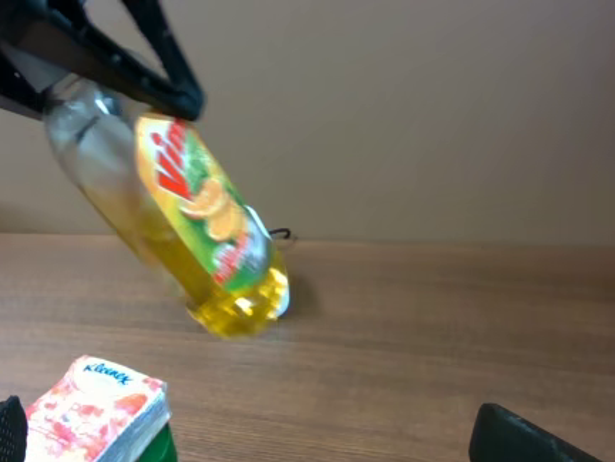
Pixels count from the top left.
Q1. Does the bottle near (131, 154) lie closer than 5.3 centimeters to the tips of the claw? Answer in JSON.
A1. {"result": false}

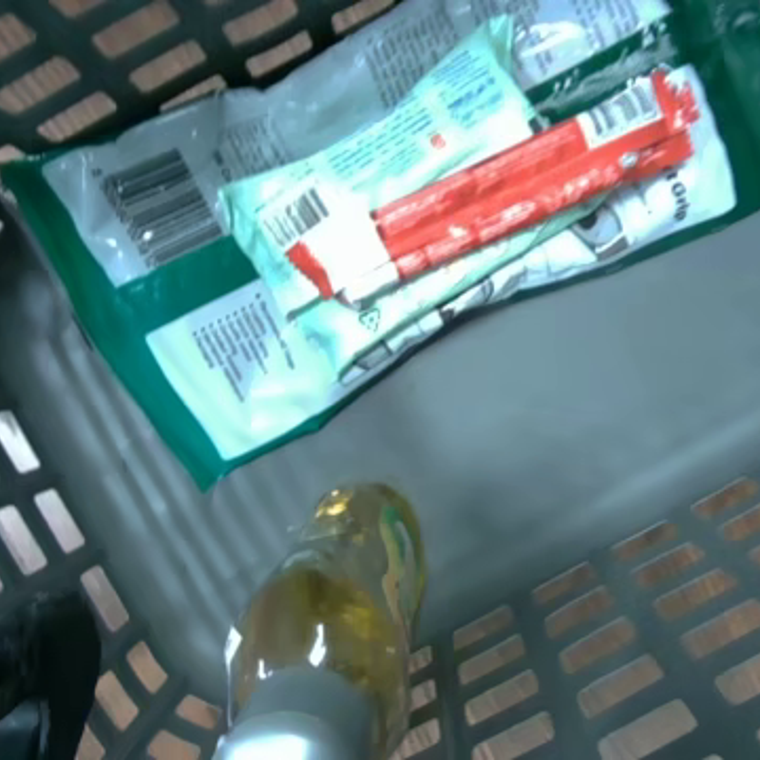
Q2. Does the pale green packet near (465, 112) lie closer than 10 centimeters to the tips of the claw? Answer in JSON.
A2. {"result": false}

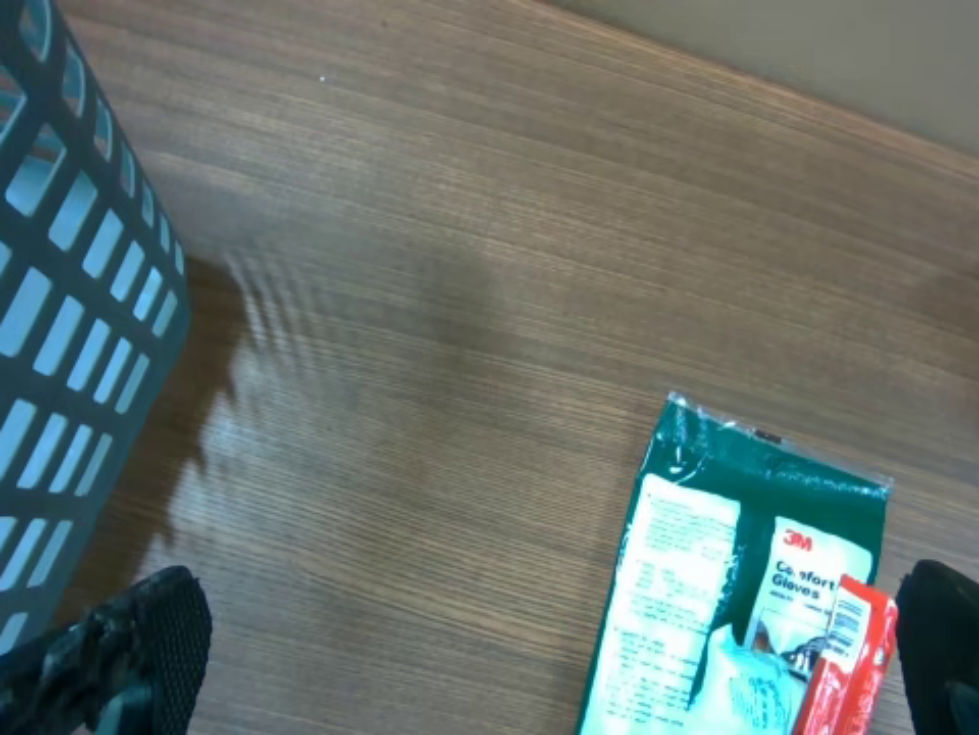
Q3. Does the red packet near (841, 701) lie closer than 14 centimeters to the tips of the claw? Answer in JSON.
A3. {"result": false}

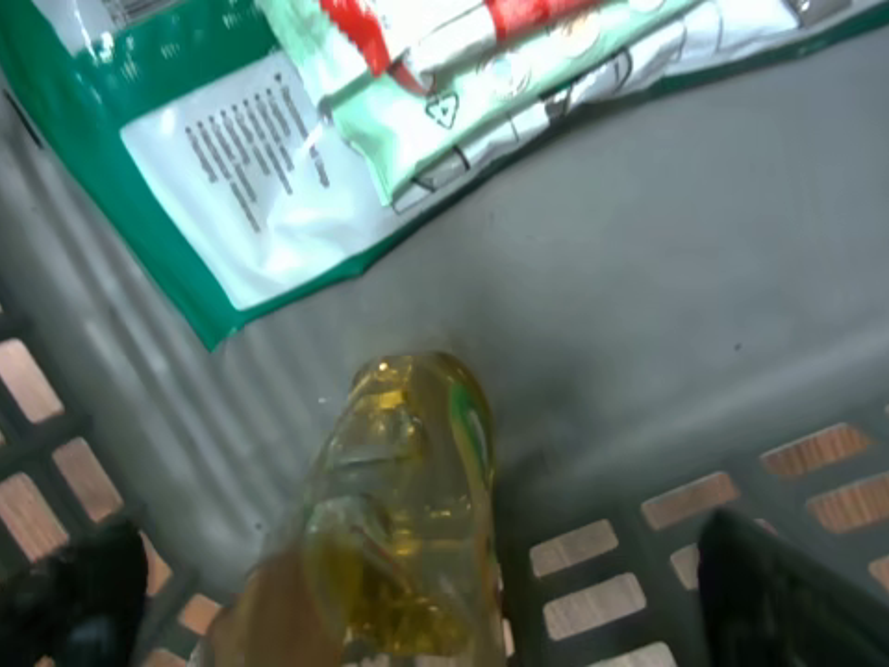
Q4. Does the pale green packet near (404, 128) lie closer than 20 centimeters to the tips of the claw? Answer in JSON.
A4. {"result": true}

